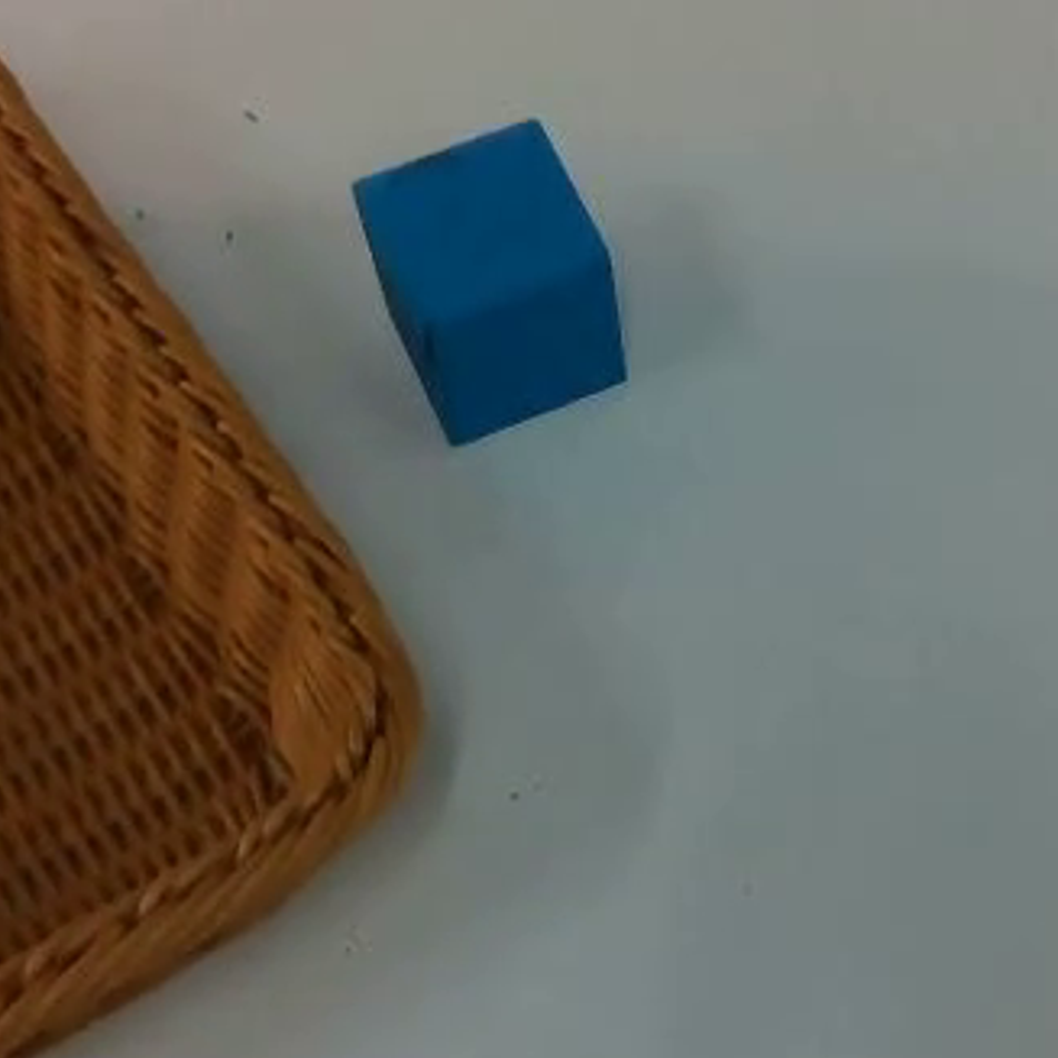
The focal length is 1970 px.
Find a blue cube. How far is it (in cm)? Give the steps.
Position in the image: (486, 244)
Opposite edges: (448, 150), (548, 410)
Size in the image = √((548 − 448)² + (410 − 150)²) = 279 px
True size ≈ 6.7 cm
Depth = focal length × true size / size in the image = 1970 × 6.7 / 279 = 47.3 cm
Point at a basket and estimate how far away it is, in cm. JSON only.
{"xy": [56, 681], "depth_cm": 47.6}
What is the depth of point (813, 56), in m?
0.57
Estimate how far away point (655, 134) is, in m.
0.56
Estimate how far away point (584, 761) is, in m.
0.47
